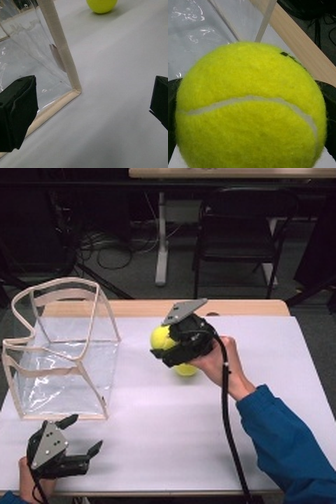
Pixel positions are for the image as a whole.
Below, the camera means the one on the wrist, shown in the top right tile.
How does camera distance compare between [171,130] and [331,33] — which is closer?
[171,130]

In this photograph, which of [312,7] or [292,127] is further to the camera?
[312,7]

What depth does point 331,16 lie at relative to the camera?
5.630ft

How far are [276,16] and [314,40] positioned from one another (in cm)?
109.6

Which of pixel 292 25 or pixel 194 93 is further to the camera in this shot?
pixel 292 25

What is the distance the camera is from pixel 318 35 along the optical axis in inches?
60.50

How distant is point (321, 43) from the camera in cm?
150.2

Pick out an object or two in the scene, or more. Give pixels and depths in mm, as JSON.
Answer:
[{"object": "yellow tennis ball", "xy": [249, 116], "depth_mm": 60}]

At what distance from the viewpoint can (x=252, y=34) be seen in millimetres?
402

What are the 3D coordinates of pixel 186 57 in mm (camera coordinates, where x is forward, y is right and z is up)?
(324, -117, 47)

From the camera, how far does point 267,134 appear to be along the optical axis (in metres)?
0.061

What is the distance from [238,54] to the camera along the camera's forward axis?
0.070 metres

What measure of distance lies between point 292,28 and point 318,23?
4.118 feet

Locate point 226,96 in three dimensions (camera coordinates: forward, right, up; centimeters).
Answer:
(6.2, -0.9, -0.4)

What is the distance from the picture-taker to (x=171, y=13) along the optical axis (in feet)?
1.216

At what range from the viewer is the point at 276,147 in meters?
0.061

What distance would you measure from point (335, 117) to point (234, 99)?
45mm

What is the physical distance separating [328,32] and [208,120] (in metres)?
1.715
